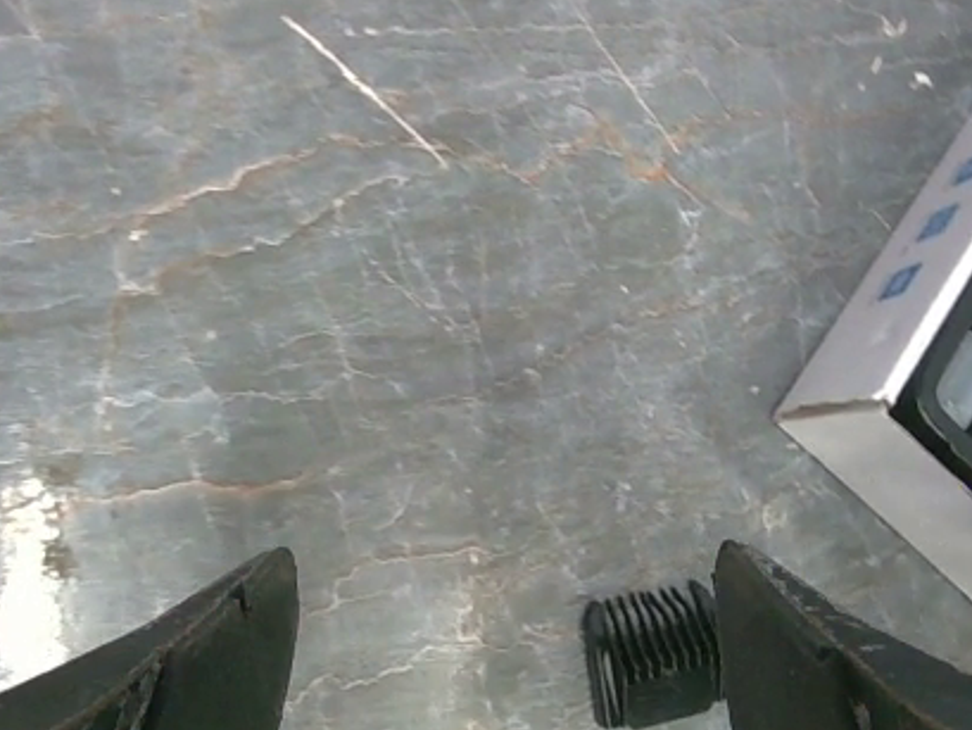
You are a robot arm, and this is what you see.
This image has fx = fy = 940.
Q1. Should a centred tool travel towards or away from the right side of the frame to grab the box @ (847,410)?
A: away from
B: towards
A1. B: towards

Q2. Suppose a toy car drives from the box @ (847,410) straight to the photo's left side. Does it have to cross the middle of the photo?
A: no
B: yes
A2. B: yes

